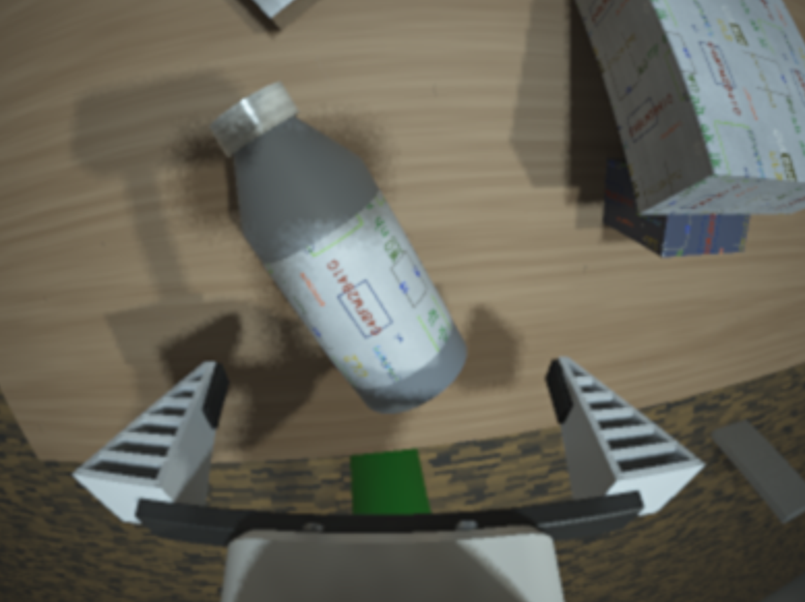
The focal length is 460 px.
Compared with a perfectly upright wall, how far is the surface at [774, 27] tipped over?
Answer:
58 degrees
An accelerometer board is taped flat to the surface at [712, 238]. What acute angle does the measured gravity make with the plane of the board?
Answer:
90 degrees
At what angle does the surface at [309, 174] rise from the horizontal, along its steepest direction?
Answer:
36 degrees
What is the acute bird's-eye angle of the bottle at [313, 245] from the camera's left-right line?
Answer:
62 degrees
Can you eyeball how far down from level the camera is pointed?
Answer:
64 degrees
